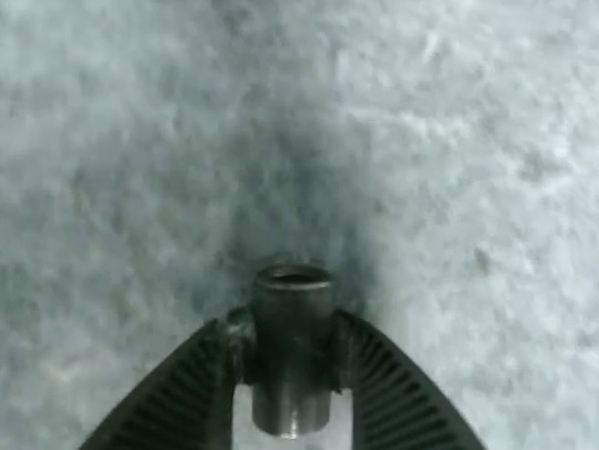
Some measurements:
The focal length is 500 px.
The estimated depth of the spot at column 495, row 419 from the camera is 0.120 metres.
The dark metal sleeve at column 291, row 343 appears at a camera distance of 0.107 metres.
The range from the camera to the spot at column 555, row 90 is 0.125 metres.
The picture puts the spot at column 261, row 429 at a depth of 0.114 metres.
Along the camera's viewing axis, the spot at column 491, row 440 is 0.120 metres out.
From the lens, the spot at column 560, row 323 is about 0.122 metres away.
